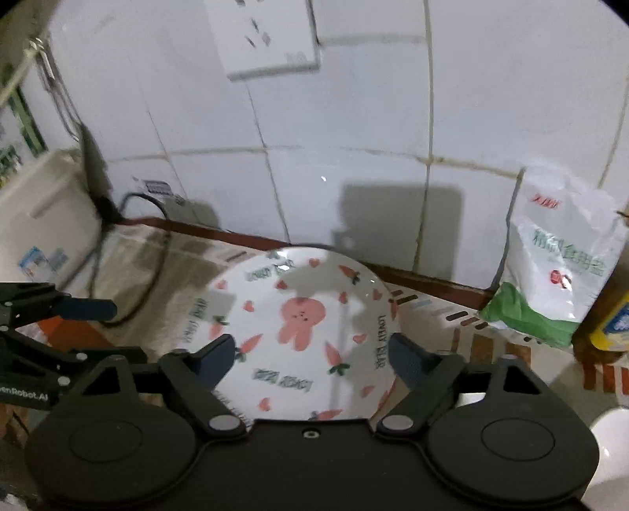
closer to viewer the salt bag located at (558, 267) vs the white rabbit-and-carrot plate located at (303, 326): salt bag
depth excess of the spot at pixel (461, 98) over the spot at pixel (116, 450) (millimetres): 115
estimated depth of the spot at pixel (390, 299) (millimetres): 243
